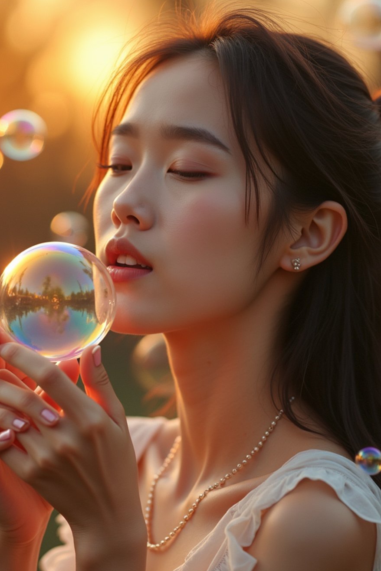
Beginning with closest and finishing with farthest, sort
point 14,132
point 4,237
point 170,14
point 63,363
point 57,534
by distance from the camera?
point 63,363 → point 170,14 → point 14,132 → point 57,534 → point 4,237

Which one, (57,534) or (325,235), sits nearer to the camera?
(325,235)

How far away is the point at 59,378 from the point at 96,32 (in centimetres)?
743

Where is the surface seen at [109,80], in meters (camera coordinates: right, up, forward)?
(-0.23, 0.58, 2.21)

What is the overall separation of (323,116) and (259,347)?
1.85ft

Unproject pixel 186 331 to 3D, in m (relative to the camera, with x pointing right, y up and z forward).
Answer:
(-0.01, -0.11, 1.84)

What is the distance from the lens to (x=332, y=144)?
73.2 inches

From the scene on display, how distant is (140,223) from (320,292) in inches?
20.3

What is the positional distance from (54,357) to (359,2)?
77.2 inches

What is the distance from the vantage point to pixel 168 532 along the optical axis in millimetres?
1925

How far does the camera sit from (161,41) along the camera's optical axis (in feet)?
6.64

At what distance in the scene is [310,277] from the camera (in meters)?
1.96

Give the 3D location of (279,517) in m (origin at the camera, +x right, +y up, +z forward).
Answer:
(0.17, -0.44, 1.49)

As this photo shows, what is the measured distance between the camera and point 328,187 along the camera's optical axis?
6.13 ft

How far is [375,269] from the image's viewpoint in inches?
79.3

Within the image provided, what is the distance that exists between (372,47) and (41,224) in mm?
5822

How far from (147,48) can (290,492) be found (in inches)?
46.8

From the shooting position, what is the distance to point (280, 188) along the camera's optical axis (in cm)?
179

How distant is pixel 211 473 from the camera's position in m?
1.90

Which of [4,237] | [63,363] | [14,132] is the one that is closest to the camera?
[63,363]

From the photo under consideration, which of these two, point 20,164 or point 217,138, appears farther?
point 20,164

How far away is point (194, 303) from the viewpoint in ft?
5.53
